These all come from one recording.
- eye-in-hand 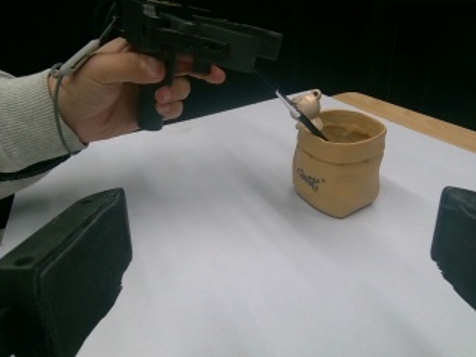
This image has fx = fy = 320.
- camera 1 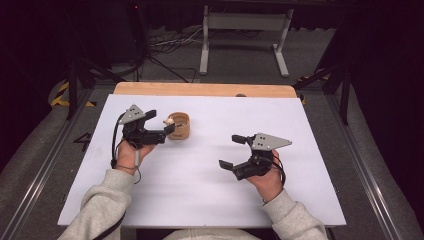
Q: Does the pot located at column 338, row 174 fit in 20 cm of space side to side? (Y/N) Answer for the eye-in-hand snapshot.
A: Y.
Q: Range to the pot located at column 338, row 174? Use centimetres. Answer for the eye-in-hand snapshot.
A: The estimated depth of the pot located at column 338, row 174 from the camera is 27.3 cm.
